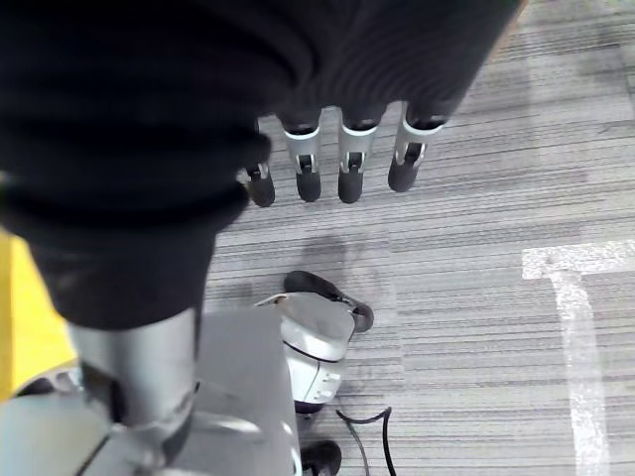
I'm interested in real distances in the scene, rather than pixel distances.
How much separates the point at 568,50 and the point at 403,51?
0.752m

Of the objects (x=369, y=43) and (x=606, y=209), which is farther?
(x=606, y=209)

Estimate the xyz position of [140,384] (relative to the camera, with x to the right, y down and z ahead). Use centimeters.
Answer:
(-3.7, 3.0, 7.3)

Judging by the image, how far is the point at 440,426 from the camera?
58.9 centimetres

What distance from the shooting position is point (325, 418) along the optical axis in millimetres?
623

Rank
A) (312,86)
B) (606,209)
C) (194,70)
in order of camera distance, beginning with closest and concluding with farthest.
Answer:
(194,70) → (312,86) → (606,209)

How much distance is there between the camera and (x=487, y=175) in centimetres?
59.0

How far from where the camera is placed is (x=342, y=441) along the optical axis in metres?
0.616

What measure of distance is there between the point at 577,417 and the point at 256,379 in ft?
2.196

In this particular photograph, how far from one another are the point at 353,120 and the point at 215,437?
139 millimetres

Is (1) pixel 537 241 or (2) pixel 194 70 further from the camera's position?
(1) pixel 537 241

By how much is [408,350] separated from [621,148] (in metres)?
0.523

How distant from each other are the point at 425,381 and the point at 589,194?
0.447 m

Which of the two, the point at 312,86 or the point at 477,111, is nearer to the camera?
the point at 312,86

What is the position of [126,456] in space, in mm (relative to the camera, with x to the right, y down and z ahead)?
(-51, 59, 91)

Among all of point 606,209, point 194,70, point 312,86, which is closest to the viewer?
point 194,70

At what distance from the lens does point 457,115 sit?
0.600m

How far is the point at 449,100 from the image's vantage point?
0.102 meters

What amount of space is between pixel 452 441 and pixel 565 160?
1.816 ft

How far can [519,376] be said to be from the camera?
56.9cm

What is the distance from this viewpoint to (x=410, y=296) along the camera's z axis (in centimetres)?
60.5

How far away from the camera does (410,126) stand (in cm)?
13.6

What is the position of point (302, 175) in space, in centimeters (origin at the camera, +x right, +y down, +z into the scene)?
(0.0, -4.5, 18.0)
